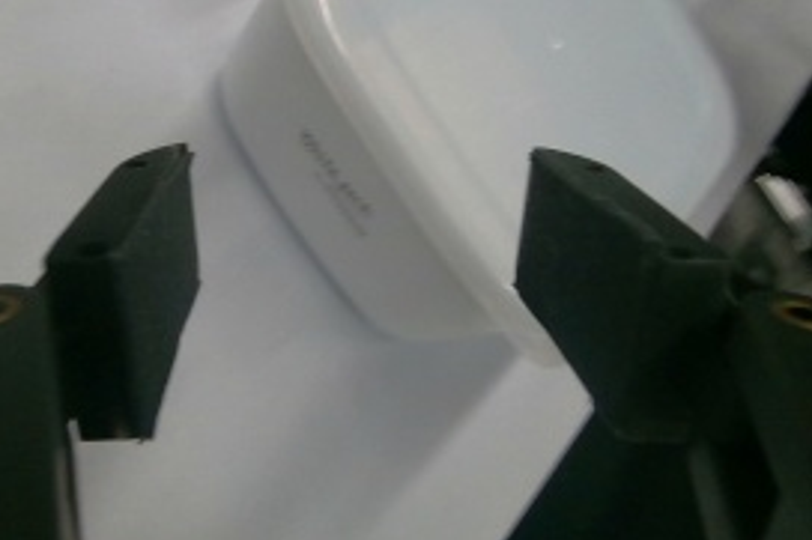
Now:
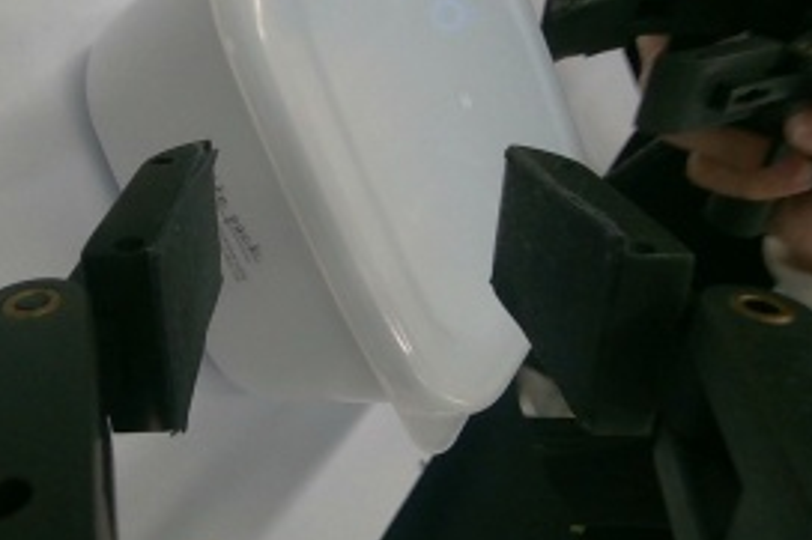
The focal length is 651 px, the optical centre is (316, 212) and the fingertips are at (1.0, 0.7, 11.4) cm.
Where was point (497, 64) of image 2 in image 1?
[597, 6]
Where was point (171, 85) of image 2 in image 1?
[285, 88]
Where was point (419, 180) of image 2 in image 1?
[512, 130]
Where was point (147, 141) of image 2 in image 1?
[277, 140]
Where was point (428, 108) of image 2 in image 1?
[517, 64]
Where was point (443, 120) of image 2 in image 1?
[534, 67]
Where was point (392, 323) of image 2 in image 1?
[493, 265]
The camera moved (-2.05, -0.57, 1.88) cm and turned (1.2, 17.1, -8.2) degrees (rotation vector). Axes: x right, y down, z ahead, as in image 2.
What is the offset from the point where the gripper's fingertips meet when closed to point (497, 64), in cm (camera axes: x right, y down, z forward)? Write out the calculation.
In image 1: (597, 6)
Lens distortion: small
With the camera's turn undone = (597, 6) rotated by (-1.2, -17.1, 8.2) degrees = (409, 62)
Parallax in x = 409 − 497 = -88 px
Pixels from centre = 409 − 316 = 93 px
Depth = (focal length × move right − pixels from centre × move ahead) ÷ parallax = (651 × (-2.05) − 93 × 1.88) ÷ (-88) = (-1334.55 − 174.84) ÷ (-88) = -1509.39 ÷ (-88) = 17.2 cm
Right of the camera = (x − centre x) × depth ÷ focal length = (497 − 316) × 17.2 ÷ 651 = 4.8 cm
Down from the camera = (y − centre y) × depth ÷ focal length = (64 − 212) × 17.2 ÷ 651 = -3.9 cm
Offset = (right, down, depth) − fingertips = (4.8, -3.9, 17.2) − (1.0, 0.7, 11.4) = (3.8, -4.6, 5.8) cm
Is that point where the fingertips would close? no
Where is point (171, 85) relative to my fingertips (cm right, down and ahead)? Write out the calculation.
In image 1: (285, 88)
Lens distortion: small
With the camera's turn undone = (285, 88) rotated by (-1.2, -17.1, 8.2) degrees = (101, 78)
Parallax in x = 101 − 171 = -70 px
Pixels from centre = 101 − 316 = -215 px
Depth = (focal length × move right − pixels from centre × move ahead) ÷ parallax = (651 × (-2.05) − (-215) × 1.88) ÷ (-70) = (-1334.55 − (-404.2)) ÷ (-70) = -930.35 ÷ (-70) = 13.3 cm
Right of the camera = (x − centre x) × depth ÷ focal length = (171 − 316) × 13.3 ÷ 651 = -3.0 cm
Down from the camera = (y − centre y) × depth ÷ focal length = (85 − 212) × 13.3 ÷ 651 = -2.6 cm
Offset = (right, down, depth) − fingertips = (-3.0, -2.6, 13.3) − (1.0, 0.7, 11.4) = (-4.0, -3.3, 1.9) cm
Is that point where the fingertips would close? no
